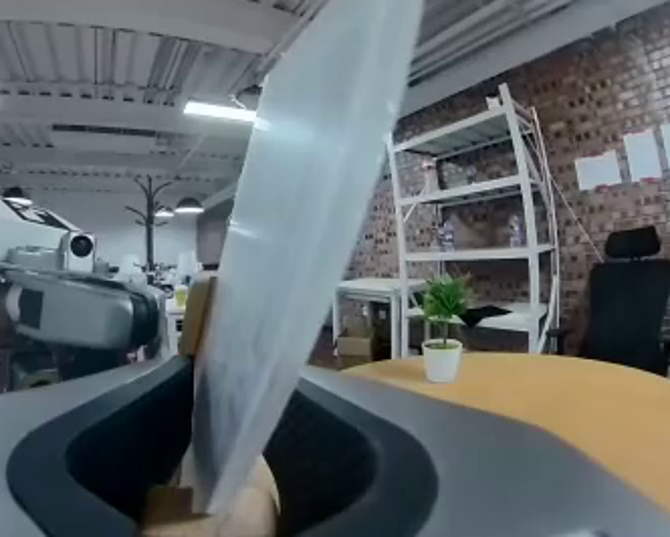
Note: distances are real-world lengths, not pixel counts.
point <216, 37> / point <285, 21> distance: 2 feet
farther of point <27, 374> and point <83, 164>: Point <83, 164>
point <67, 29> camera depth: 4 feet
point <459, 192> or point <408, 255> in front: Point <459, 192>
measured depth of point <216, 37>: 6 feet
estimated depth of point <285, 21>: 6 feet
